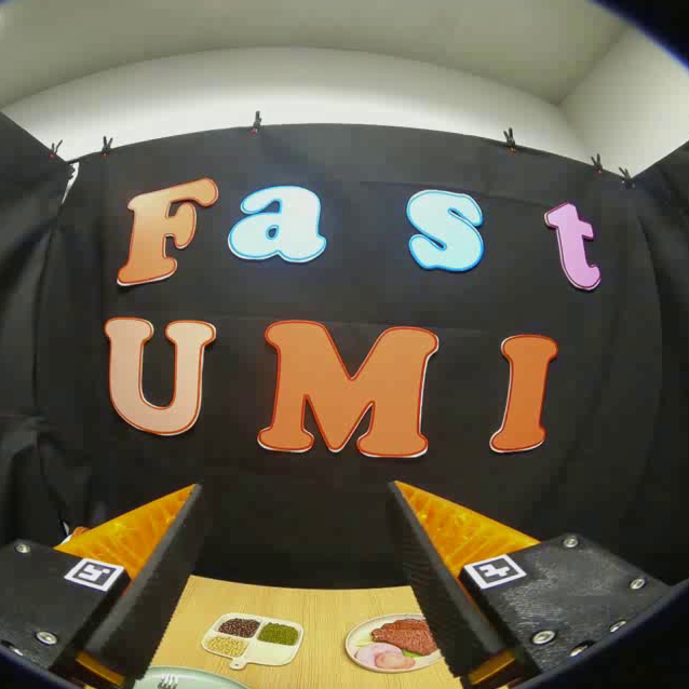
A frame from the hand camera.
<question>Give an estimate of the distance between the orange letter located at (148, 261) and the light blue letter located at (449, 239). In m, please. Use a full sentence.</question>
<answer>The estimated distance from the light blue letter located at (449, 239) to the orange letter located at (148, 261) is 0.716 m.</answer>
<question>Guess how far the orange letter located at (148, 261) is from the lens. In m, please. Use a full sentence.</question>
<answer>In camera coordinates, the orange letter located at (148, 261) has a depth of 0.800 m.</answer>
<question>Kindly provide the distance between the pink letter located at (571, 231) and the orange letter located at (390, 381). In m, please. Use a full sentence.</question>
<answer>The distance of the pink letter located at (571, 231) from the orange letter located at (390, 381) is about 0.677 m.</answer>
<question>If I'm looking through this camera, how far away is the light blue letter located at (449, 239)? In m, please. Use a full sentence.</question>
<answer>From where the picture was taken, the light blue letter located at (449, 239) is about 0.711 m away.</answer>
